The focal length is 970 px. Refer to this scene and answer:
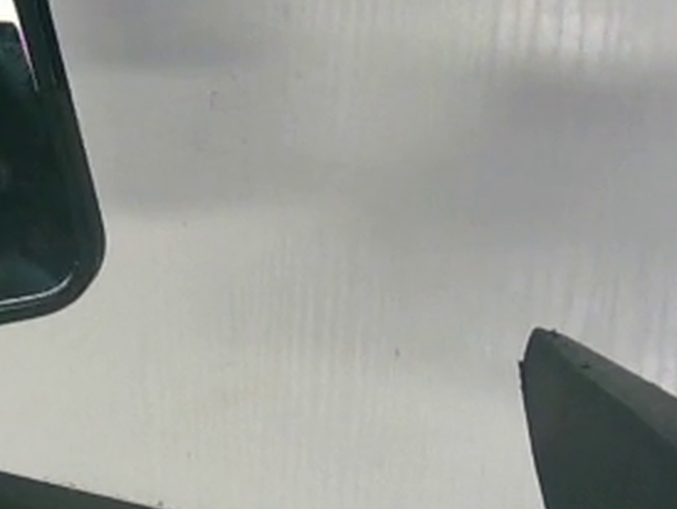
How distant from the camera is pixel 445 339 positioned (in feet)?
0.95

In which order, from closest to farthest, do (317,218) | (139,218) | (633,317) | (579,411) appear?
1. (579,411)
2. (633,317)
3. (317,218)
4. (139,218)

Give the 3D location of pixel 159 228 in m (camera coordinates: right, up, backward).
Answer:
(-0.059, 0.009, -0.311)

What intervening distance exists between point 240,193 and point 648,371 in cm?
12.9

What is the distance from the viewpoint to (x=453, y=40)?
26.9cm

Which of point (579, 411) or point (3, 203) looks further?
point (3, 203)

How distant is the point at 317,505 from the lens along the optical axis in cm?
31.5

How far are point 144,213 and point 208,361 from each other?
5.3 cm

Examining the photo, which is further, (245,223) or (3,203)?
(245,223)

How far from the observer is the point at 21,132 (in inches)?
7.07

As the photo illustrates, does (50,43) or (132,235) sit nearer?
(50,43)

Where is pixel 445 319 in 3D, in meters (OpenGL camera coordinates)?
(0.031, -0.019, -0.288)

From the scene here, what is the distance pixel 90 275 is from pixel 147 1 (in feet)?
0.45

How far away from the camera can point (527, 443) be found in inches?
11.35

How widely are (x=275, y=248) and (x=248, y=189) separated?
2.0 centimetres

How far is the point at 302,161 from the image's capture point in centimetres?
29.1

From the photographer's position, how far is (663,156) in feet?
0.85

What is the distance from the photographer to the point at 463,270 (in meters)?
0.28

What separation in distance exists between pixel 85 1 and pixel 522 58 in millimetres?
139

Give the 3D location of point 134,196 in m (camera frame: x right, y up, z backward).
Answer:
(-0.067, 0.019, -0.311)

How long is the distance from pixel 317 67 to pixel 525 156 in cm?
6.5

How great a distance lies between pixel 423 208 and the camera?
282 millimetres

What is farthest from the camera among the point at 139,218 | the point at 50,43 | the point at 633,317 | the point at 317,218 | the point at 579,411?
the point at 139,218
